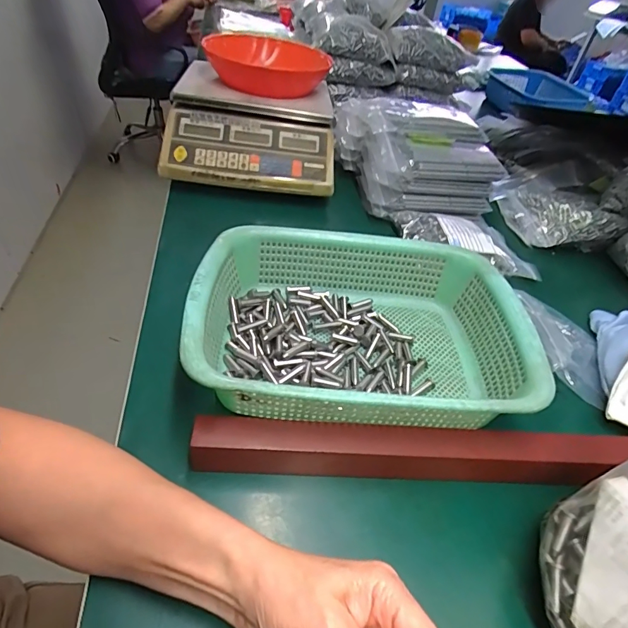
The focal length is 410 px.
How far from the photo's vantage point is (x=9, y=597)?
0.387 meters

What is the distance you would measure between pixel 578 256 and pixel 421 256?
13.78 inches

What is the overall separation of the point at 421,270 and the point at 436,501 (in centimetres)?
24.3

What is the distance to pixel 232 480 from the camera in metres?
0.312

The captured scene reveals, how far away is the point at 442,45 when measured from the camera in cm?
86.5

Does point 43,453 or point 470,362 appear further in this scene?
point 470,362

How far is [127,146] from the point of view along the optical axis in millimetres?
1992

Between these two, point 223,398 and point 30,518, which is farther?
point 223,398

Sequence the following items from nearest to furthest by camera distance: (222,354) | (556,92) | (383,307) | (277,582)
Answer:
(277,582), (222,354), (383,307), (556,92)

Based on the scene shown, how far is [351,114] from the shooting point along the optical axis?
0.672 meters

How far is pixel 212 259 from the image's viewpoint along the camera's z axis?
0.381m

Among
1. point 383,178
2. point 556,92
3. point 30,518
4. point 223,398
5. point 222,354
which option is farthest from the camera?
point 556,92

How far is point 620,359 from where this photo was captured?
1.324 ft

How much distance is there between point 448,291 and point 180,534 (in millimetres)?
361

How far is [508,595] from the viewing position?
0.938 feet

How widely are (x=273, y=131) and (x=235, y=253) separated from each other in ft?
0.949

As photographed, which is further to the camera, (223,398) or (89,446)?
(223,398)

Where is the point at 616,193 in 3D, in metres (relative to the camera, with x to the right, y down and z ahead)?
(0.470, -0.187, 0.632)

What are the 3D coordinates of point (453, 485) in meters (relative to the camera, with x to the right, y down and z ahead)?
(0.115, 0.141, 0.334)

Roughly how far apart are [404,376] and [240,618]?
239 mm

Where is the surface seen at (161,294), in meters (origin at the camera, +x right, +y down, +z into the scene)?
(-0.182, -0.024, 0.484)

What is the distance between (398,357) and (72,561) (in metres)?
0.309

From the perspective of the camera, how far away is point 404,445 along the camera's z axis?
312mm
